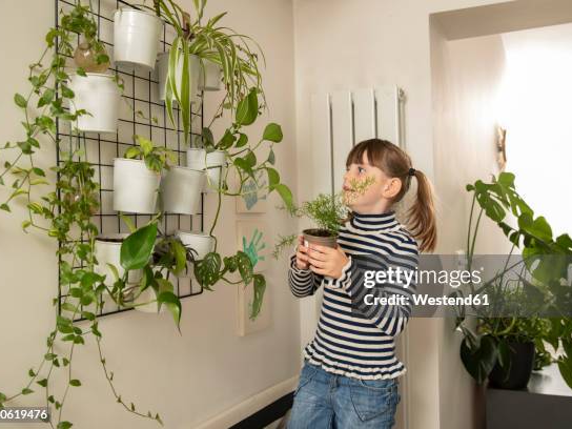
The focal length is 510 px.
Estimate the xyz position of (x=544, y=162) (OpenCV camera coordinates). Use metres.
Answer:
(2.84, -0.57, 5.55)

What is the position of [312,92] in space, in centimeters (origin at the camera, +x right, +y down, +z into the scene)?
(11, -50, 206)

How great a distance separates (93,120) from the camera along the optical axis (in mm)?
1046

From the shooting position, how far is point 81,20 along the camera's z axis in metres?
1.04

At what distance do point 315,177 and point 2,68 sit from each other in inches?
49.0

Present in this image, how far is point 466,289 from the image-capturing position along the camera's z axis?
2.53 metres

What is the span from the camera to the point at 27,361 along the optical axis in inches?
41.2

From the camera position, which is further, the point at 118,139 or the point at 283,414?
the point at 283,414

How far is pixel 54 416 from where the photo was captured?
1099mm

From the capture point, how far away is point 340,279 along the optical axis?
1228 millimetres

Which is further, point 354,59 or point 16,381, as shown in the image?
point 354,59

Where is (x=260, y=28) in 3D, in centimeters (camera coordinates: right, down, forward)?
(-9, -68, 186)

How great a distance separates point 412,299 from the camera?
51.8 inches

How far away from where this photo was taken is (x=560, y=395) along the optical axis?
2.41 metres

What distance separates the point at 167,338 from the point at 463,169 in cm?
175

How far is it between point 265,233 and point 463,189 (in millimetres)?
1235

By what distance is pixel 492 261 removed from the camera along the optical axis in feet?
11.0

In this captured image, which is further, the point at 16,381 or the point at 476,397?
the point at 476,397

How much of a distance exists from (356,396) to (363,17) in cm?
142

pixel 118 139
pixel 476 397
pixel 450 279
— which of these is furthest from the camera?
pixel 476 397

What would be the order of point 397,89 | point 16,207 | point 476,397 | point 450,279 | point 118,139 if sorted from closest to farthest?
point 16,207, point 118,139, point 397,89, point 450,279, point 476,397

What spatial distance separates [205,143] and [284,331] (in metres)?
0.88

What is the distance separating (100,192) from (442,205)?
1353mm
